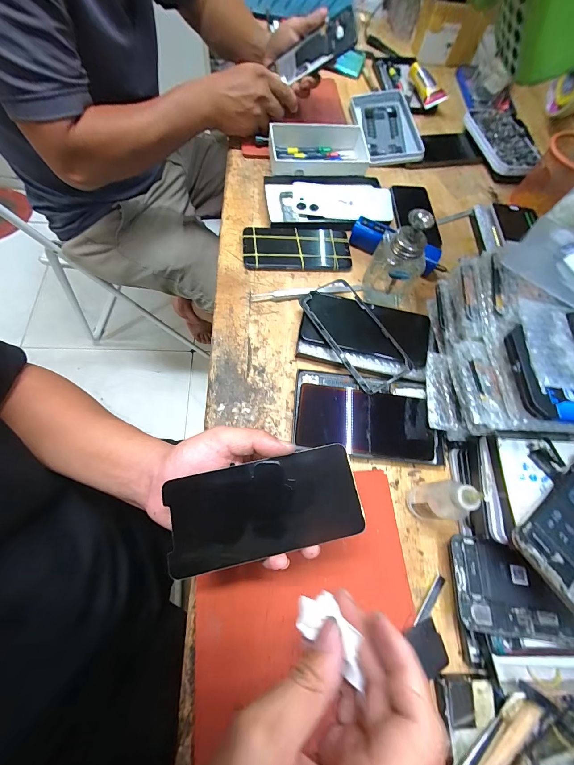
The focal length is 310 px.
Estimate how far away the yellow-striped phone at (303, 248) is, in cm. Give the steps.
Edge pixels: (242, 248), (350, 248)
Actual size across the view ≈ 15.9 cm
Apparent size = 350 - 242 = 108 px
Distance = focal length * actual size / apparent size = 310 * 15.9 / 108 = 45.6 cm
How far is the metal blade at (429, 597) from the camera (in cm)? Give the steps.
Edge pixels: (438, 574), (417, 624)
Actual size across the view ≈ 5.3 cm
Apparent size = sqrt((438 - 417)^2 + (624 - 574)^2) = 54 px
Distance = focal length * actual size / apparent size = 310 * 5.3 / 54 = 30.4 cm
